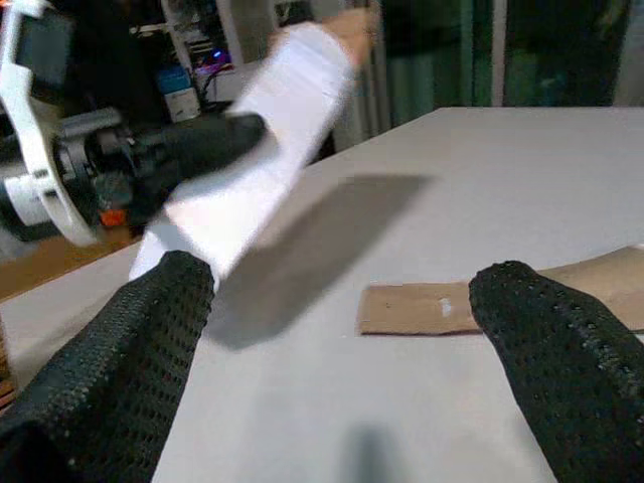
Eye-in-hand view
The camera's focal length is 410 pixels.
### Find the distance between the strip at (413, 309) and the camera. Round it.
The strip at (413, 309) sits about 26 cm away.

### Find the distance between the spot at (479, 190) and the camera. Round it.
The spot at (479, 190) sits about 40 cm away.

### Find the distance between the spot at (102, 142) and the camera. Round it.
The spot at (102, 142) sits about 21 cm away.

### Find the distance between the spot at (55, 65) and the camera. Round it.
The spot at (55, 65) sits about 20 cm away.

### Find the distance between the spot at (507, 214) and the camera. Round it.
The spot at (507, 214) sits about 35 cm away.

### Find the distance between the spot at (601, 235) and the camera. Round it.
The spot at (601, 235) sits about 29 cm away.

